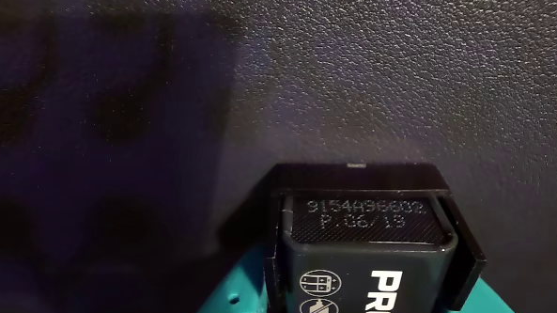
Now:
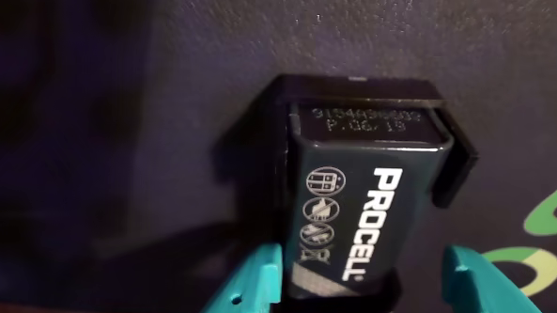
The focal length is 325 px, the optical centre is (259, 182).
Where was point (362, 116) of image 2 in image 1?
moved
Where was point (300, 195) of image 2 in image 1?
moved
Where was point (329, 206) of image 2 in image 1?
moved
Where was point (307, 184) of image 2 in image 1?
moved
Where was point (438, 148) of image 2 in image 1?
moved
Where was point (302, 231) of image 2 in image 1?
moved
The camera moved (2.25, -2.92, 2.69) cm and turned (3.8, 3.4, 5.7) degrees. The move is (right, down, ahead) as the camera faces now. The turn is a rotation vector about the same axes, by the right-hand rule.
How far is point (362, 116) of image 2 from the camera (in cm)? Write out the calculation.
Same point in image 1: it moved, so can't triangulate
Depth by eye ≈ 9.6 cm
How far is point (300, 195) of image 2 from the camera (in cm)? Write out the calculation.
Same point in image 1: it moved, so can't triangulate
Depth by eye ≈ 9.6 cm
